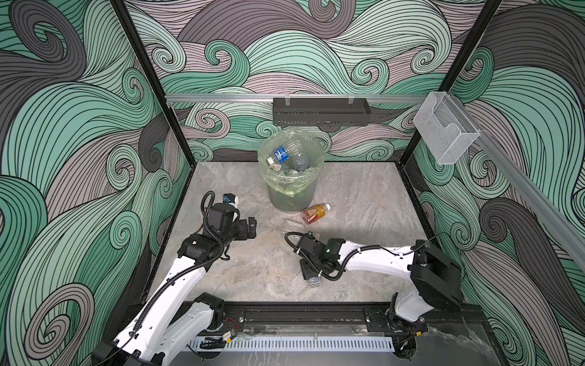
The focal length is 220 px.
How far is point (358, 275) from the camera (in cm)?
84.6
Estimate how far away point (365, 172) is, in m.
1.188
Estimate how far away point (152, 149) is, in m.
0.923
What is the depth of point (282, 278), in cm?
84.1
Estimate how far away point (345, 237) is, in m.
0.947
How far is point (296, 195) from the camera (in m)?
0.891
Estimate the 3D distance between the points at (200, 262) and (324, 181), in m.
0.783
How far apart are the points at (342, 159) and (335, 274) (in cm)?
64.4
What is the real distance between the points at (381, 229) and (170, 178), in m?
1.003
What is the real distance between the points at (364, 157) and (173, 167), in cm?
101.9
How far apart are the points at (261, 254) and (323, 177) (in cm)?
50.8
